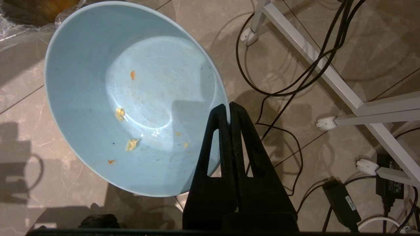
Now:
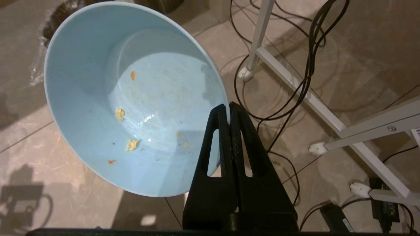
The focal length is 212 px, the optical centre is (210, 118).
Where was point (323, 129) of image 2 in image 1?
[333, 102]
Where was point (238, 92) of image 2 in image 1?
[240, 59]
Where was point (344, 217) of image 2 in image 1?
[346, 194]
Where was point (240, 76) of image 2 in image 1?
[242, 39]
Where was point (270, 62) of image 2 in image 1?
[280, 22]
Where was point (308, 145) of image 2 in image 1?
[315, 119]
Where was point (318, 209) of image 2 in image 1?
[321, 186]
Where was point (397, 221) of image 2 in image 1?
[401, 197]
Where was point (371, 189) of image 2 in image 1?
[379, 167]
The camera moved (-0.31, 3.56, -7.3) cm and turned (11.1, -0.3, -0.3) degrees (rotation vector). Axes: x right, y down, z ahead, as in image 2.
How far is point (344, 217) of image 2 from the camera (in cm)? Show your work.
In image 1: (346, 194)
Lens distortion: small
With the camera's turn undone = (346, 194) rotated by (-11.1, 0.3, 0.3) degrees = (360, 246)
Parallax in y = 246 - 217 = 29 px
Pixels from centre = 246 - 118 = 128 px
Depth = (focal length · move down - pixels from centre · move ahead) / parallax = (212 · 3.56 - 128 · (-7.3)) / 29 = (754.72 - (-934.4)) / 29 = 1689.12 / 29 = 58.2 cm
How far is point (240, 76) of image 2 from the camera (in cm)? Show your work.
In image 1: (242, 39)
Lens distortion: small
With the camera's turn undone = (242, 39) rotated by (-11.1, 0.3, 0.3) degrees = (242, 83)
Parallax in y = 83 - 76 = 7 px, too small to triangulate
Depth by eye ≈ 71.8 cm
